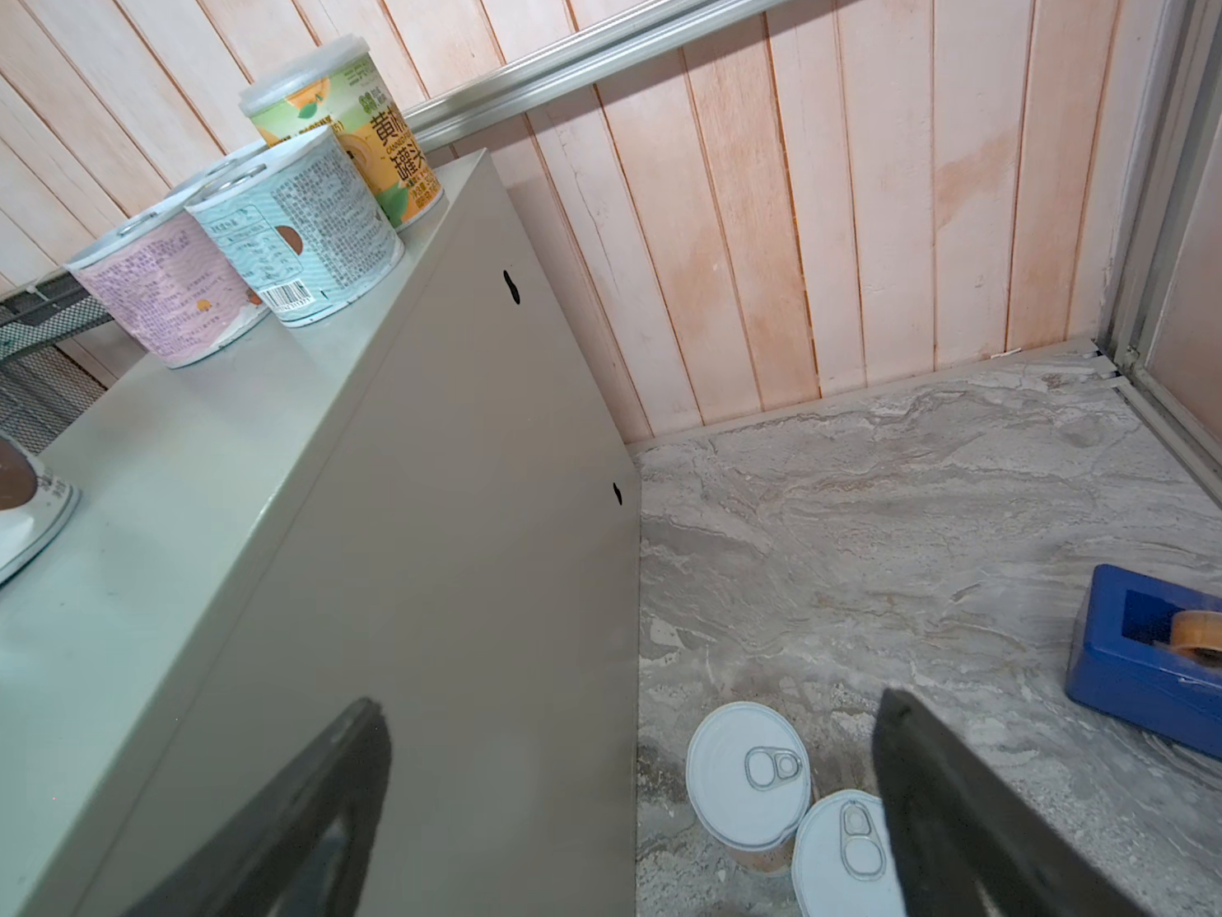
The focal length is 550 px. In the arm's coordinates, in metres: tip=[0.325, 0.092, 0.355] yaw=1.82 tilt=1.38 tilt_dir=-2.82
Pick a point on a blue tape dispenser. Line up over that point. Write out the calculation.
Blue tape dispenser: pixel (1182, 664)
Spot straight below the gripper: below the picture
Gap right in the picture ≈ 0.216 m
Gap up in the picture ≈ 0.104 m
Picture right, in the arm's axes = (cos(yaw), sin(yaw)) = (cos(1.82), sin(1.82)) = (-0.247, 0.969)
Picture up, in the arm's axes = (-sin(yaw), cos(yaw)) = (-0.969, -0.247)
Move = gap right * picture right + gap up * picture up = 0.216 * (-0.247, 0.969) + 0.104 * (-0.969, -0.247) = (-0.154, 0.184) m
Target = tip + move = (0.325, 0.092) + (-0.154, 0.184) = (0.171, 0.276) m
Distance to move = sqrt((-0.154)^2 + 0.184^2) = 0.240 m
Lined up before the move (within 0.02 m)? 0.240 >= 0.02, so no
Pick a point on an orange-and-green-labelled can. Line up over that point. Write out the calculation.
Orange-and-green-labelled can: pixel (321, 91)
Spot straight below the gripper: below the picture
Gap right in the picture ≈ -0.124 m
Gap up in the picture ≈ 0.282 m
Picture right, in the arm's axes = (cos(yaw), sin(yaw)) = (cos(1.82), sin(1.82)) = (-0.247, 0.969)
Picture up, in the arm's axes = (-sin(yaw), cos(yaw)) = (-0.969, -0.247)
Move = gap right * picture right + gap up * picture up = -0.124 * (-0.247, 0.969) + 0.282 * (-0.969, -0.247) = (-0.243, -0.190) m
Target = tip + move = (0.325, 0.092) + (-0.243, -0.190) = (0.082, -0.098) m
Distance to move = sqrt((-0.243)^2 + (-0.190)^2) = 0.308 m
Lined up before the move (within 0.02 m)? 0.308 >= 0.02, so no
